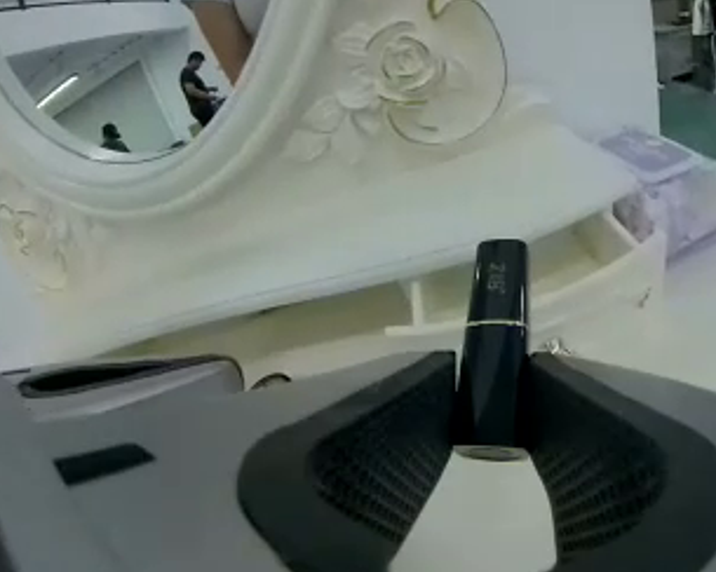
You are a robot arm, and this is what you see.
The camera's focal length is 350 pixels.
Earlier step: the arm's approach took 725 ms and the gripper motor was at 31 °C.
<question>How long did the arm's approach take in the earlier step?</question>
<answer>The arm's approach took 725 ms.</answer>
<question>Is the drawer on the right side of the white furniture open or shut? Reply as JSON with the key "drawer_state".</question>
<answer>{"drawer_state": "open"}</answer>
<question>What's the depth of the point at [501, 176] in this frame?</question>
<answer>0.244 m</answer>
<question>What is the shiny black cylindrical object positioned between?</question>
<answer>It is between the two dark jaws of the gripper.</answer>
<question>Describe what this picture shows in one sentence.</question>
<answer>A gripper holds a shiny black cylindrical object in front of an ornate white dressing table with a mirror and carved flowers, with people visible in the mirror.</answer>
